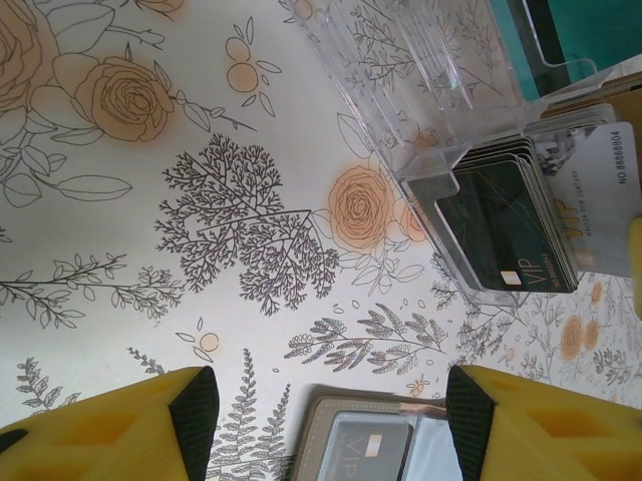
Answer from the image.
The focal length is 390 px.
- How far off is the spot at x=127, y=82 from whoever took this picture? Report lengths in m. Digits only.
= 0.127
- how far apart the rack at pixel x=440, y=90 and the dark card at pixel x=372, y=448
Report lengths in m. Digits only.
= 0.191
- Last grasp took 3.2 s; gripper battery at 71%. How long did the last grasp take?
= The last grasp took 3.2 s.
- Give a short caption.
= Gripper above cards on a floral surface
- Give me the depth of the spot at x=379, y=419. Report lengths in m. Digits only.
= 0.197
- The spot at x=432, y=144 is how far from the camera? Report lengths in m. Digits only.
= 0.212
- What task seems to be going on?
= Sorting or storing cards
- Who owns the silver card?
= I can't tell from the photo who owns it.
